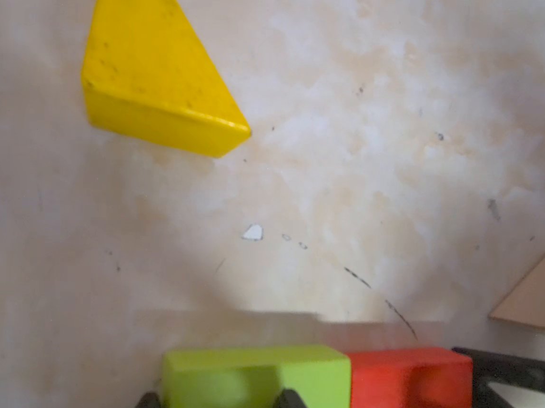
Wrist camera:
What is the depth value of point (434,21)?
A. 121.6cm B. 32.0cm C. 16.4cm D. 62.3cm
C. 16.4cm
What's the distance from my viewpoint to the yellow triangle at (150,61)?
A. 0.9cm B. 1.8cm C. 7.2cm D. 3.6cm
C. 7.2cm
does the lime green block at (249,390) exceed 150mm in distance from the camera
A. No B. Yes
A. No
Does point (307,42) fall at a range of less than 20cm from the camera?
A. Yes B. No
A. Yes
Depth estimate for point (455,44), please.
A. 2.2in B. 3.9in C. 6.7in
C. 6.7in
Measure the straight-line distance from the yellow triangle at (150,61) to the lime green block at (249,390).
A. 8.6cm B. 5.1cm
A. 8.6cm
